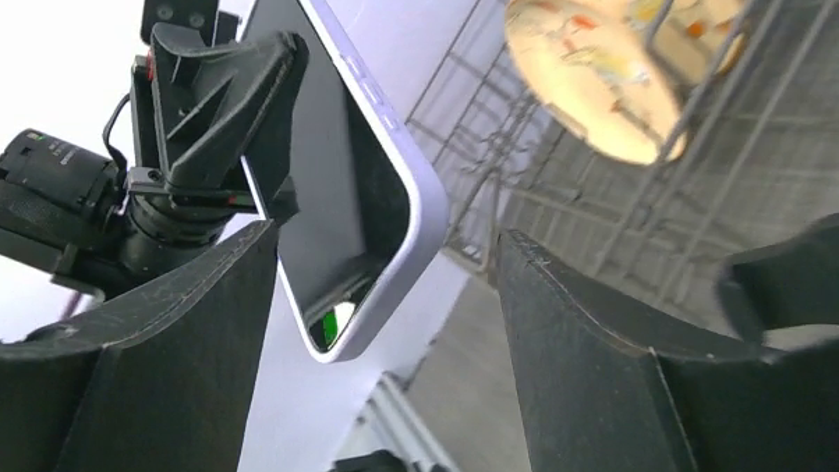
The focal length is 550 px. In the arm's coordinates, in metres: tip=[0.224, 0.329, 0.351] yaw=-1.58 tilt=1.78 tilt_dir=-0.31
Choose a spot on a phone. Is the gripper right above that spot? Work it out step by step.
Phone: at (363, 212)
Spot straight below the gripper: (384, 243)
Offset right in the picture ≈ -0.001 m
Offset up in the picture ≈ 0.009 m
Picture right, in the arm's axes = (cos(yaw), sin(yaw)) = (cos(-1.58), sin(-1.58)) = (-0.009, -1.000)
Picture up, in the arm's axes = (-sin(yaw), cos(yaw)) = (1.000, -0.009)
Move = offset right · picture right + offset up · picture up = -0.001 · (-0.009, -1.000) + 0.009 · (1.000, -0.009) = (0.009, 0.001) m
Target = tip + move = (0.224, 0.329) + (0.009, 0.001) = (0.233, 0.330) m
Distance to move = √(0.009² + 0.001²) = 0.009 m
Lined up (within 0.02 m)? 0.009 < 0.02, so yes
